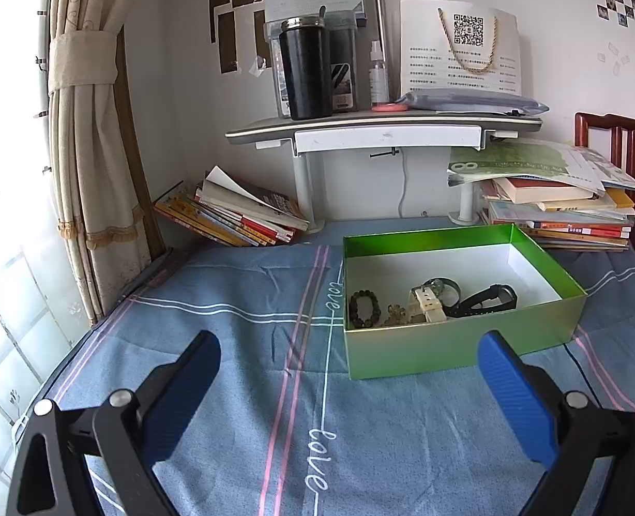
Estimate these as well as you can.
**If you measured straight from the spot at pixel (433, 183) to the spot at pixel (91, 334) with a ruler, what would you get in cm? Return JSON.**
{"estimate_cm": 74.7}

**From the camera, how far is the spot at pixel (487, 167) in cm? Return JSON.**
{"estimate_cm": 41.5}

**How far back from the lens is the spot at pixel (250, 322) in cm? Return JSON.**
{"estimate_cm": 42.7}

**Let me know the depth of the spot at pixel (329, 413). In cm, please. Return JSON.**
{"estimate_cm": 28.6}

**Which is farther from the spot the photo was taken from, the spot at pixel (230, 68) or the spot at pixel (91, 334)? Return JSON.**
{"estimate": "spot at pixel (230, 68)"}

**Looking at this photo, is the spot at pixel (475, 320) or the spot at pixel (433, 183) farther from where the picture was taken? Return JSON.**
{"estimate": "spot at pixel (433, 183)"}

